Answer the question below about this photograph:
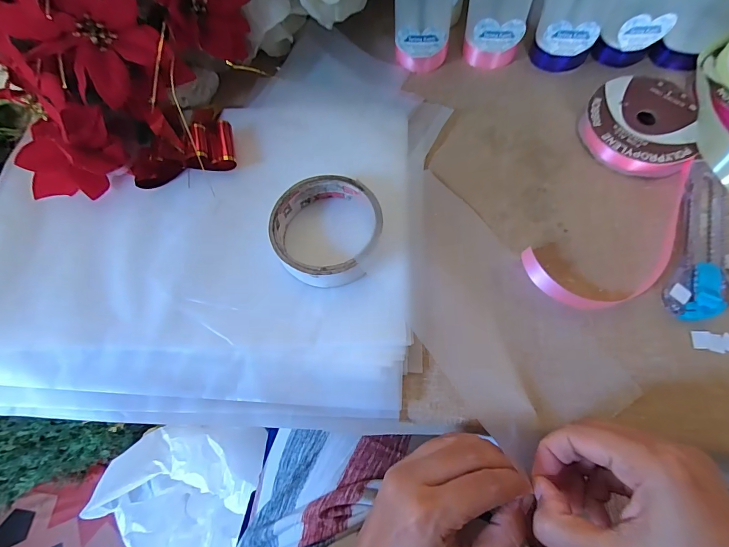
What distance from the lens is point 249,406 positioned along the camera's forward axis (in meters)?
0.252

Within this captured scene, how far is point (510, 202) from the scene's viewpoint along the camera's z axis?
0.305m

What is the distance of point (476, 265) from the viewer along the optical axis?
285 millimetres

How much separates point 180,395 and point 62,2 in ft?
0.967

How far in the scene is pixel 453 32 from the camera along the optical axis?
37.7 cm

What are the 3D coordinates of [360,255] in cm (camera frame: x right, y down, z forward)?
(-0.3, -1.3, 26.1)

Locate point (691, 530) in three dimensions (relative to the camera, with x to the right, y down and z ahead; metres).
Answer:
(0.138, 0.109, 0.154)

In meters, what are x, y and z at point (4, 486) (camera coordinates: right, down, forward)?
(-0.628, 0.371, 0.636)

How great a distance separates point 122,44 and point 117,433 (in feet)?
2.138

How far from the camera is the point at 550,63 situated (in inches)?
14.25

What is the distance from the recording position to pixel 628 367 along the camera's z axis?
9.92 inches

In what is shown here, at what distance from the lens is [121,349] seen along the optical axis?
27.2 cm

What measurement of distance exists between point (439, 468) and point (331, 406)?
0.274 feet

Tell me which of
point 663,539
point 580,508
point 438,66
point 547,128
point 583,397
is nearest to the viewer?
point 663,539

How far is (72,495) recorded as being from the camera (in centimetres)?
74.8

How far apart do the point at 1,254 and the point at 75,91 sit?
0.145m

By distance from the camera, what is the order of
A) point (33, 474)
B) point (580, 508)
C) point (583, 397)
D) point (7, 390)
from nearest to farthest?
1. point (580, 508)
2. point (583, 397)
3. point (7, 390)
4. point (33, 474)

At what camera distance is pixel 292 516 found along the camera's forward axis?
34.1 cm

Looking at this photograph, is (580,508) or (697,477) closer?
(697,477)

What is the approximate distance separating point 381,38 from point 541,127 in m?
0.192

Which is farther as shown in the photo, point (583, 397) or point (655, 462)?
point (583, 397)

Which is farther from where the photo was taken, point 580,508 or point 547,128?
point 547,128

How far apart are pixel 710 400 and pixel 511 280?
0.145 m
